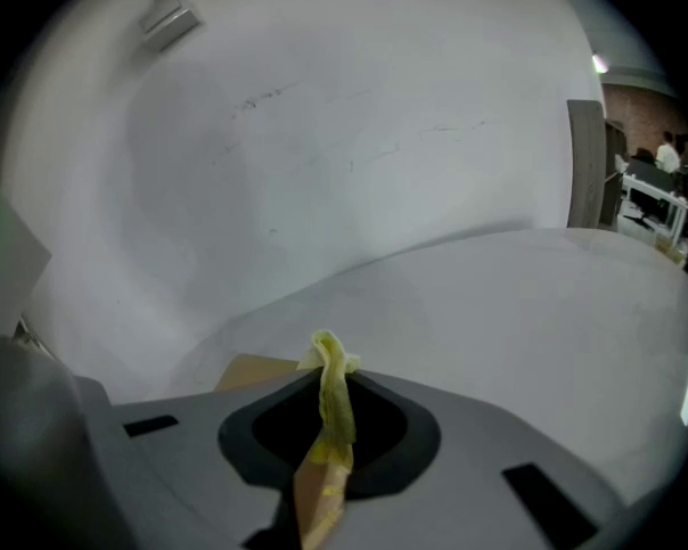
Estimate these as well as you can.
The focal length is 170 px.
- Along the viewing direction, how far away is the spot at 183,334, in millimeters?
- Depth: 332 mm.
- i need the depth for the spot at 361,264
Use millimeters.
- 324 mm.
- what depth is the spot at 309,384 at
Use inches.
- 3.1 in or so.
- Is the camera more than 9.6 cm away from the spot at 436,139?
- yes
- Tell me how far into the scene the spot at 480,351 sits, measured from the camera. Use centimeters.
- Roughly 13.1 cm.
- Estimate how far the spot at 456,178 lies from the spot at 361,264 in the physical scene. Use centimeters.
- About 24.7 cm.
